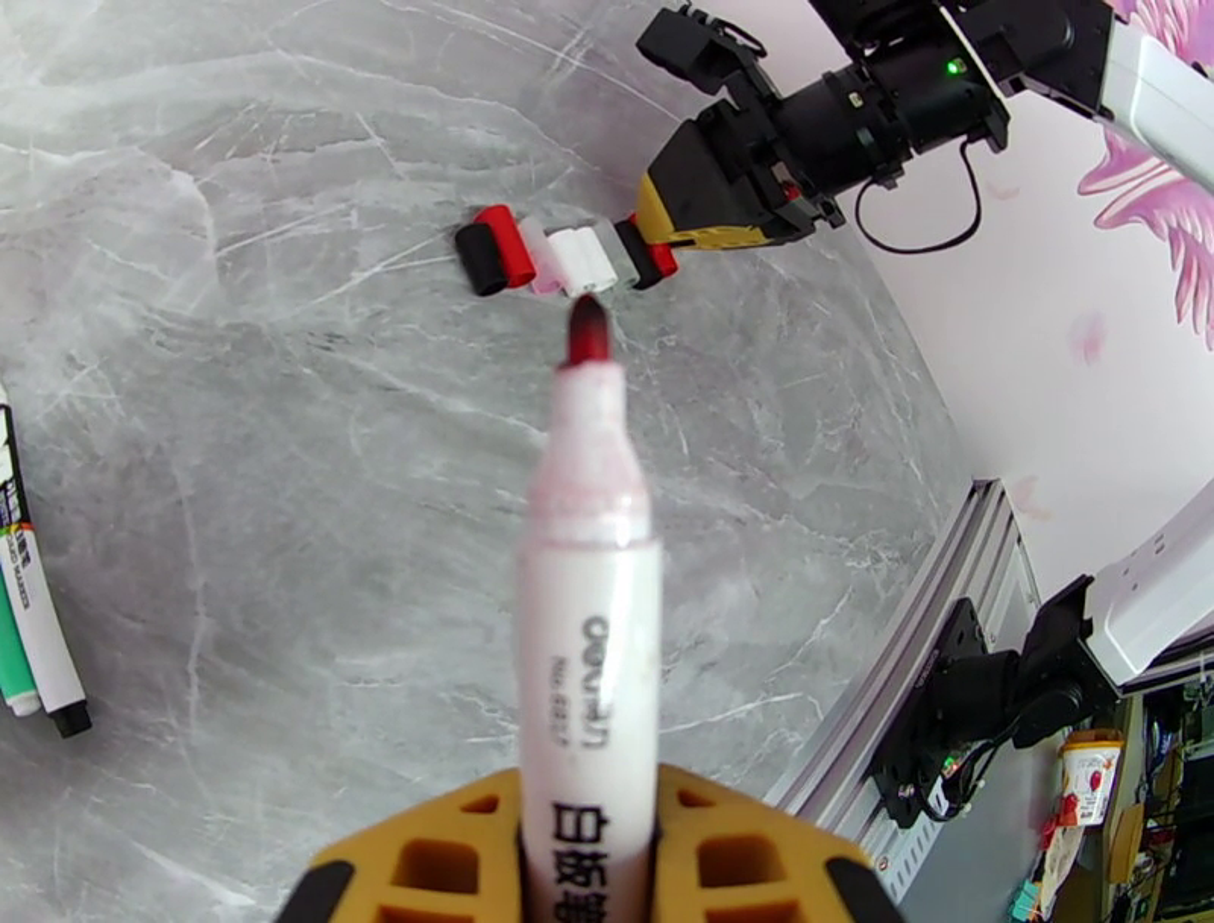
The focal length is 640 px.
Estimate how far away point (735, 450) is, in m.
0.34
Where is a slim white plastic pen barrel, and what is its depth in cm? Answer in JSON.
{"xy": [588, 636], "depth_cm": 6.1}
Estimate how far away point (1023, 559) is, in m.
0.58
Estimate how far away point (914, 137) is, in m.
0.23
